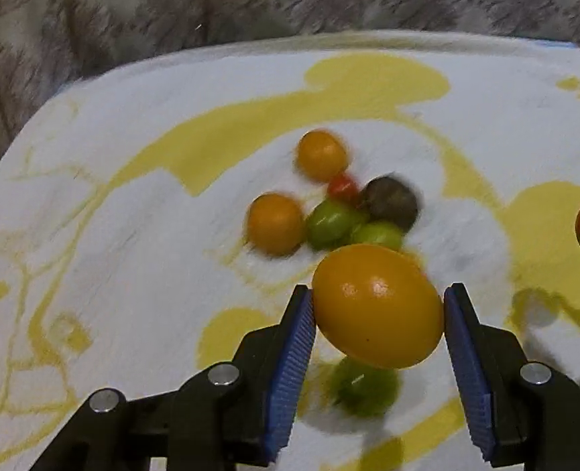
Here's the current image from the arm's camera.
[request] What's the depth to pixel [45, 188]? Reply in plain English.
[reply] In this image, the depth of pixel [45, 188] is roughly 0.317 m.
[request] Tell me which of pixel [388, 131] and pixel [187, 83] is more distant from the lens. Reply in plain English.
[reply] Ranking pixel [388, 131] and pixel [187, 83] by depth, the farther comes out as pixel [187, 83].
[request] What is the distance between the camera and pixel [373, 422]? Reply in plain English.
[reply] The depth of pixel [373, 422] is 0.187 m.
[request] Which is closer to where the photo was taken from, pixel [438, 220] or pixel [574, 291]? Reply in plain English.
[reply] In the depth comparison of pixel [438, 220] and pixel [574, 291], the closer one is pixel [574, 291].
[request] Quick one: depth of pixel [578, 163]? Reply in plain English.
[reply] The z-distance from the camera to pixel [578, 163] is 0.291 m.
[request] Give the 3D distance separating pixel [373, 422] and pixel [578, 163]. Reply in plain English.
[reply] A string stretched from pixel [373, 422] to pixel [578, 163] would measure 0.280 m.
